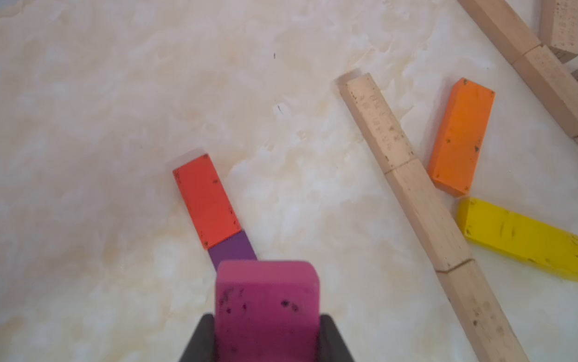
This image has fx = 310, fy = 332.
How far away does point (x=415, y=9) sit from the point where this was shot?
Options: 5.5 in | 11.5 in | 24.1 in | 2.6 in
11.5 in
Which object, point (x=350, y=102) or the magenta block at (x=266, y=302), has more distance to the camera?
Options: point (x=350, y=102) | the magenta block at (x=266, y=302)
point (x=350, y=102)
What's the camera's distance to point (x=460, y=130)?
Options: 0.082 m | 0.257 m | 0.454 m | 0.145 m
0.257 m
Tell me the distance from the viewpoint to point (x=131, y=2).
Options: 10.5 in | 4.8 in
10.5 in
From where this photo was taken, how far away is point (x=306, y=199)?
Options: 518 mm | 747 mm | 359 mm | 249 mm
249 mm
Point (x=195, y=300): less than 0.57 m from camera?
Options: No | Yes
Yes
